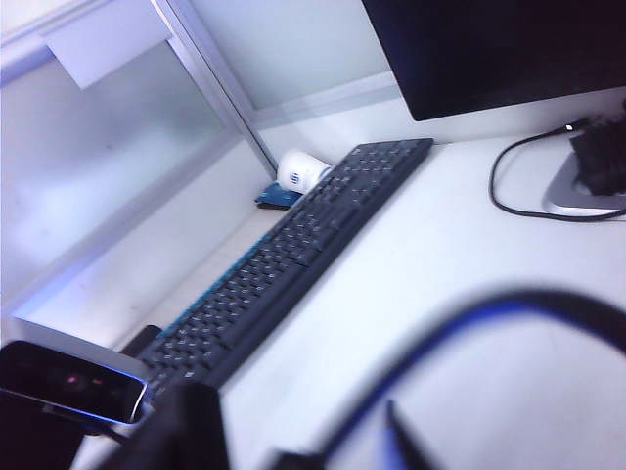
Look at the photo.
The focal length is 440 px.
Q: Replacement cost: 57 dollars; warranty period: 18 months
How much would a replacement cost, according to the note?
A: A replacement would cost 57 dollars.
Q: Report the depth value at the spot at (544, 53). Report lengths in inches.
A: The spot at (544, 53) has a depth from the camera of 13.7 inches.
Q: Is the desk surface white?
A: Yes, it's white.
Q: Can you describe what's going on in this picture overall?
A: This is a tilted view of a white desk with a dark keyboard standing on it, part of a black screen at the top right, and a white cup-like object near the partition. Pale partition panels rise on the left, and a camera-like device and blurry dark cables are close to the lens.
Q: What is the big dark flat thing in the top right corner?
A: A monitor screen
